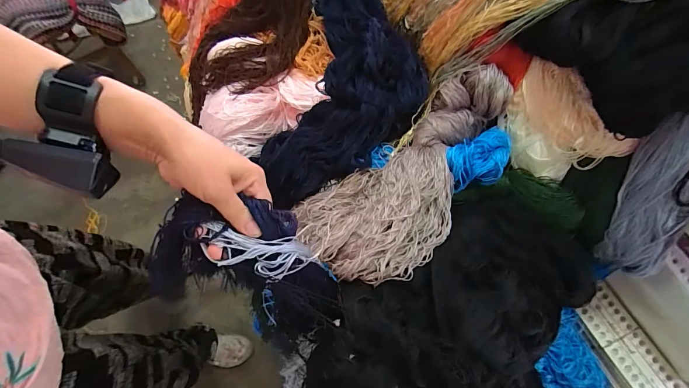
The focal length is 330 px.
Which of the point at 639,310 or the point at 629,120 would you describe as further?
the point at 639,310

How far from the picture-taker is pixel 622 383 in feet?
1.594

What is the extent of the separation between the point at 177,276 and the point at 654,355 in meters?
1.220

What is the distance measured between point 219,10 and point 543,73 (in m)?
0.540

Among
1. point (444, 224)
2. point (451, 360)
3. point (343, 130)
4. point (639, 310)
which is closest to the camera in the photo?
point (451, 360)

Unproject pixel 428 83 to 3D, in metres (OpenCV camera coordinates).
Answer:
(0.118, -0.155, 0.458)

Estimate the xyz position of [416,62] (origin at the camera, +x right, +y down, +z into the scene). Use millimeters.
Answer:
(103, -190, 471)

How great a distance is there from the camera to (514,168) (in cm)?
41.4

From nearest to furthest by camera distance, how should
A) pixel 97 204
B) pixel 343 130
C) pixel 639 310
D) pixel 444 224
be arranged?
1. pixel 444 224
2. pixel 343 130
3. pixel 639 310
4. pixel 97 204

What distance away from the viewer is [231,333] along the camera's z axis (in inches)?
40.82

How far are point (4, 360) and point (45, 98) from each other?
250 mm

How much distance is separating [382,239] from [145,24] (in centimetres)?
183.4

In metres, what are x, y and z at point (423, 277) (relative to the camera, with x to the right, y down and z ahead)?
(0.091, 0.096, 0.375)

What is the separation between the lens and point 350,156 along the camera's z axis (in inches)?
17.00

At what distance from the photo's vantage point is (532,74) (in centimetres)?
37.7

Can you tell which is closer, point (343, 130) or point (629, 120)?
point (629, 120)

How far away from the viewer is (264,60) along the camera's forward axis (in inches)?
21.12

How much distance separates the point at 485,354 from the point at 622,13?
1.114ft

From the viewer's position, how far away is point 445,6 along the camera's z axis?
1.381 feet

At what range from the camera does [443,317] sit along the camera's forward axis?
328 mm

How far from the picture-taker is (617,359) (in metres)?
0.489

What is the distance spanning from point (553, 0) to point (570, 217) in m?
0.233

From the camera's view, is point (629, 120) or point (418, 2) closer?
point (629, 120)
